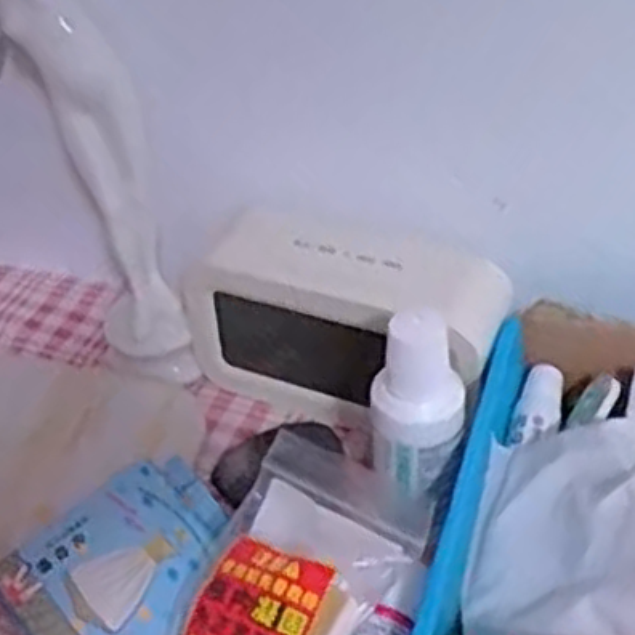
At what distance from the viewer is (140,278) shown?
44.9cm

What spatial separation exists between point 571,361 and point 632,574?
0.352 ft

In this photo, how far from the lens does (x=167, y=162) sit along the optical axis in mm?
440

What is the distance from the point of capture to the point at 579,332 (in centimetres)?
40.4

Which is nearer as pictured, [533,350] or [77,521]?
[77,521]

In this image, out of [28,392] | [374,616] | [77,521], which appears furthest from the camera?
[28,392]

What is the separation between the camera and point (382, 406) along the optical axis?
1.175ft

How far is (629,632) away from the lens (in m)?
0.31

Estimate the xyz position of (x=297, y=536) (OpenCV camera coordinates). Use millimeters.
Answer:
(-7, 78, 359)

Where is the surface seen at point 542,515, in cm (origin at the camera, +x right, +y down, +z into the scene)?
(7.7, 6.8, 35.3)

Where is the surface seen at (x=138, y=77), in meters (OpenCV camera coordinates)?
(-0.076, -0.102, 0.421)

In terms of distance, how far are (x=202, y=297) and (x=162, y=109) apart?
84mm

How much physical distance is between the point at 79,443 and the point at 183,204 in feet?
0.38

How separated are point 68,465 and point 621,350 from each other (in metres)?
0.23

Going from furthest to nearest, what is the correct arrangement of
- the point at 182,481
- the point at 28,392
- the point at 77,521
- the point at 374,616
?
the point at 28,392
the point at 182,481
the point at 77,521
the point at 374,616

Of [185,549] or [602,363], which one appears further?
[602,363]

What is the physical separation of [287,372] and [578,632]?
0.18 metres

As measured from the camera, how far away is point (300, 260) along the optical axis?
0.42 metres

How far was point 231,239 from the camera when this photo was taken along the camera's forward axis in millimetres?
431

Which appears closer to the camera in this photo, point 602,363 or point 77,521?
point 77,521

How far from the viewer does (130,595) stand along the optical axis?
34.7 cm

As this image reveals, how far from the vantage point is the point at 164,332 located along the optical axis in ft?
1.50

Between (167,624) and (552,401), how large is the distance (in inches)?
6.73
